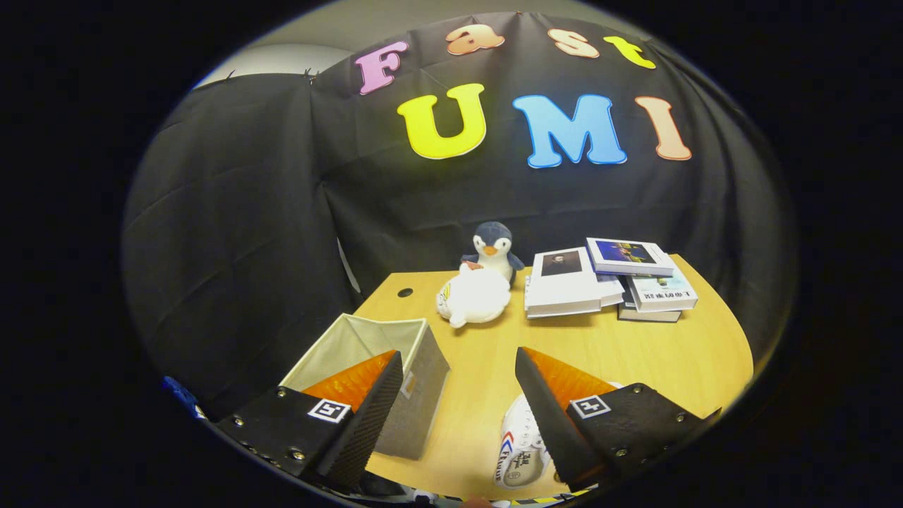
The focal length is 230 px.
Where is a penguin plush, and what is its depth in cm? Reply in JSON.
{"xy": [494, 256], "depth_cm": 61.1}
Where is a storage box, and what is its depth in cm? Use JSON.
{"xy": [358, 337], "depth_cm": 42.0}
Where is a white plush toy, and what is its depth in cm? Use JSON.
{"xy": [475, 295], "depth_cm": 53.0}
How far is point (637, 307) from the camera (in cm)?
40.1
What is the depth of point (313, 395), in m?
0.075
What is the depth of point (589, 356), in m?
0.377
